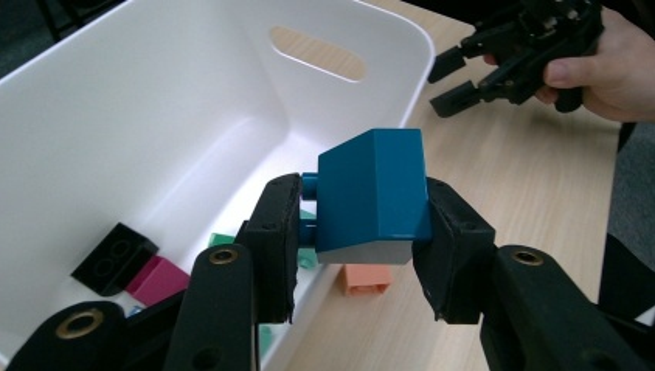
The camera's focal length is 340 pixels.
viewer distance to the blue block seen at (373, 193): 91 millimeters
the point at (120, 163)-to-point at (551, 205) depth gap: 67 millimeters
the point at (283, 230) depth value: 76 millimeters
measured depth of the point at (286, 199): 90 millimeters
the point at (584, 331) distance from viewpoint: 51 millimeters
